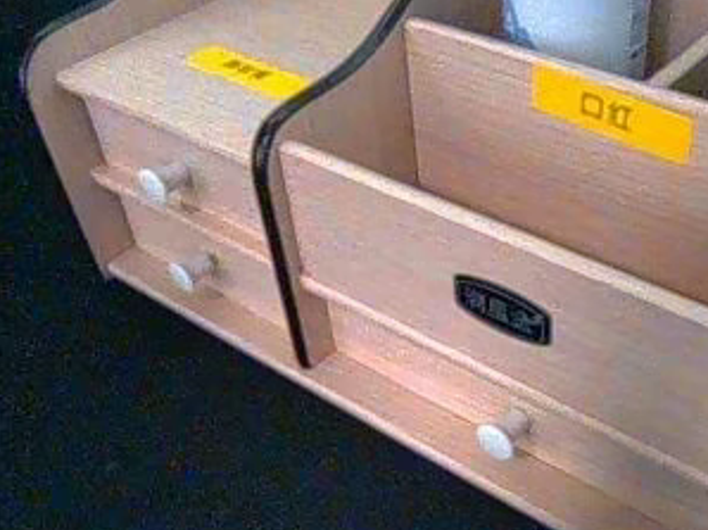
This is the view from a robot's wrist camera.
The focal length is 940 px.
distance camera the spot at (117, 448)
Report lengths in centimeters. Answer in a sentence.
From the viewpoint of this photo, the spot at (117, 448) is 31.0 centimeters away.
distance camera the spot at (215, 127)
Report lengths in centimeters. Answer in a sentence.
From the viewpoint of this photo, the spot at (215, 127) is 29.9 centimeters away.
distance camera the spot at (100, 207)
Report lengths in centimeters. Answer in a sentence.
From the viewpoint of this photo, the spot at (100, 207) is 36.8 centimeters away.
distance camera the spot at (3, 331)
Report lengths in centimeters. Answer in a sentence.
From the viewpoint of this photo, the spot at (3, 331) is 36.6 centimeters away.
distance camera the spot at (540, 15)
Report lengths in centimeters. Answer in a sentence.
From the viewpoint of this photo, the spot at (540, 15) is 27.2 centimeters away.
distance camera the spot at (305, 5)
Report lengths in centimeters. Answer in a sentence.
From the viewpoint of this photo, the spot at (305, 5) is 36.2 centimeters away.
